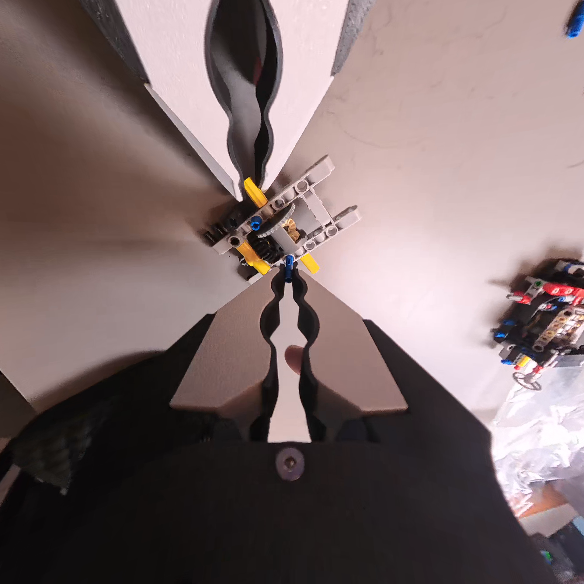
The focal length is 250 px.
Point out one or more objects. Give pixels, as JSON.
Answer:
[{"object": "blue pin", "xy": [288, 268]}, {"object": "clear plastic bag", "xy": [543, 426]}]

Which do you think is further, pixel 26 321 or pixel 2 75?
pixel 26 321

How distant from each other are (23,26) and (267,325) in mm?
163

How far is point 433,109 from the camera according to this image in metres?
0.149

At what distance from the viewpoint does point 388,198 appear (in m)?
0.170

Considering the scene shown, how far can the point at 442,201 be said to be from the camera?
0.588 ft

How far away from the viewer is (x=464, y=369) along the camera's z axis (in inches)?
11.24

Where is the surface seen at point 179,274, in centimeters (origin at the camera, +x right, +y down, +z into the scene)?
(-7.7, -1.2, 16.8)

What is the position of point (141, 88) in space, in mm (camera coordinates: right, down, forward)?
(-73, -99, 120)

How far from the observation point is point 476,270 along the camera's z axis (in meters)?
0.217

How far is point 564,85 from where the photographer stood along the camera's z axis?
0.157 m

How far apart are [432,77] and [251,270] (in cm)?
15.8

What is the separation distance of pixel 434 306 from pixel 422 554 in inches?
8.71

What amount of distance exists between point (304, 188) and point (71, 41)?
120 mm

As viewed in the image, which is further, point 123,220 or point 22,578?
point 22,578

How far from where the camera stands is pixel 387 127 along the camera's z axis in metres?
0.149

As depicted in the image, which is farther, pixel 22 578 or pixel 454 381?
pixel 22 578

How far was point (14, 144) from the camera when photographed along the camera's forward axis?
12.0 centimetres
